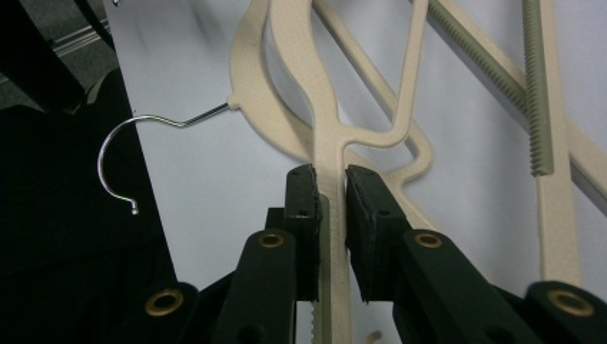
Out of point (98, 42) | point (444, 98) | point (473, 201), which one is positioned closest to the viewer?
point (473, 201)

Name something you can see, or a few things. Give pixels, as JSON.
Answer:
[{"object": "top hanger", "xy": [315, 93]}]

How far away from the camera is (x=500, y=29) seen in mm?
162

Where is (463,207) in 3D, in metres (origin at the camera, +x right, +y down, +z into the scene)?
(0.067, 0.015, 0.129)

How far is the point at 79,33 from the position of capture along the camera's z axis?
3.871 feet

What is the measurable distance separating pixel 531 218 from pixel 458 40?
0.312 ft

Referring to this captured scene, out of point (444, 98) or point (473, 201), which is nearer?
point (473, 201)

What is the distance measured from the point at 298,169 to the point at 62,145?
0.244 meters

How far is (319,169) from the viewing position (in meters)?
0.092

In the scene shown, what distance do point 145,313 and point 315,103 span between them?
0.239 ft

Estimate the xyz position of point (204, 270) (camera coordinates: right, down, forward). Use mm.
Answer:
(-42, 42, 133)

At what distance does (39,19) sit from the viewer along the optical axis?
124.2cm

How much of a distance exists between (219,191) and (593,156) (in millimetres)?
162

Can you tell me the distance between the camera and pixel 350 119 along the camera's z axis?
152 mm

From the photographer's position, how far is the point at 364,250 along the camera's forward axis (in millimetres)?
74

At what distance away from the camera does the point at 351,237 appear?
0.085 meters

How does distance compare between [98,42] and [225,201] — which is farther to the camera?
[98,42]

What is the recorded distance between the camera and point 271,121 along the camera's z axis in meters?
0.155
